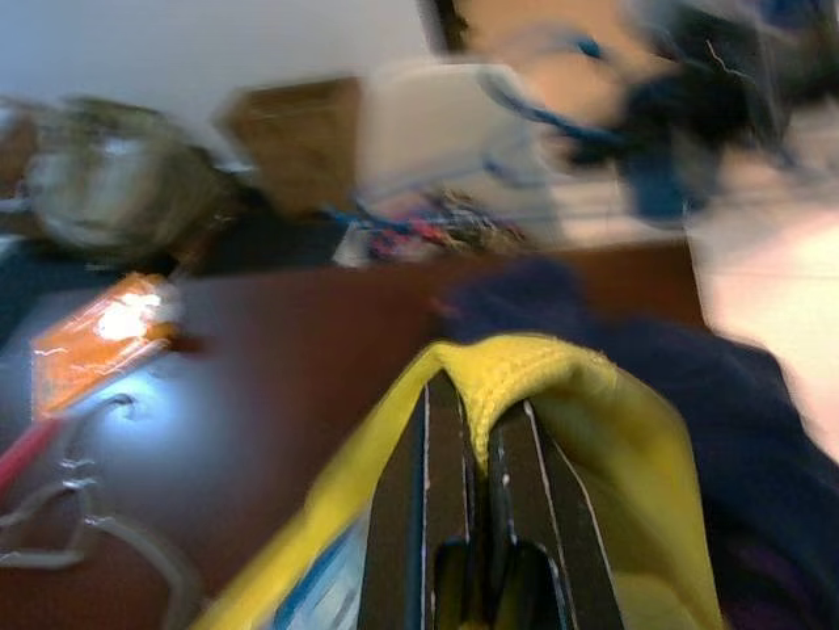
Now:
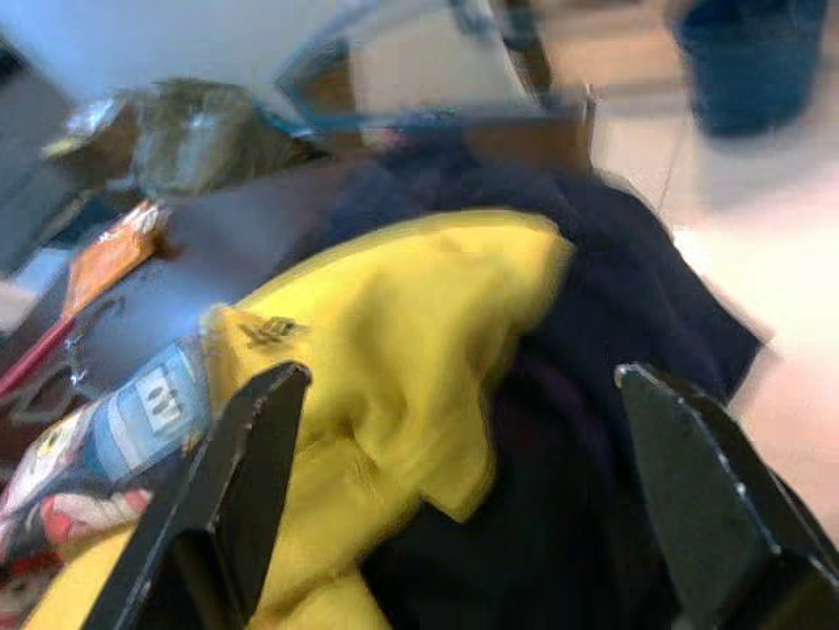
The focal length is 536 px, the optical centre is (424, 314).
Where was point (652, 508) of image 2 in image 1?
on the gripper
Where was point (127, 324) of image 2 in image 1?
[153, 437]
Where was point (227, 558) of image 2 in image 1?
on the gripper
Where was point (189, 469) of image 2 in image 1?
on the gripper
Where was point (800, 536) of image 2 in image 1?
on the gripper
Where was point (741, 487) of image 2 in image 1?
on the gripper
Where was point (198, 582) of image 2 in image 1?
on the gripper
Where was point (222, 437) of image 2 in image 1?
on the gripper
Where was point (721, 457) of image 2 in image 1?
on the gripper
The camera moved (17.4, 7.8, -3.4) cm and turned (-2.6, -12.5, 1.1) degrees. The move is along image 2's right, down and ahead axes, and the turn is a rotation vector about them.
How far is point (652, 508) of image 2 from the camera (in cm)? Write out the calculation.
In image 1: it moves with the camera, so can't triangulate
Depth by eye ≈ 9.5 cm
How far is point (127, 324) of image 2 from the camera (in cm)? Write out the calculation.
In image 1: (153, 437)
Lens distortion: small
Without the rotation = (153, 437) rotated by (2.6, 12.5, -1.1) degrees = (291, 407)
Disparity in x = 291 - 127 = 164 px
Pixels from centre = 291 - 424 = -133 px
Depth = (focal length × move right - pixels from centre × move ahead) / disparity = (536 × 17.4 - (-133) × (-3.4)) / 164 = (9326.4 - 452.2) / 164 = 8874.2 / 164 = 54.1 cm
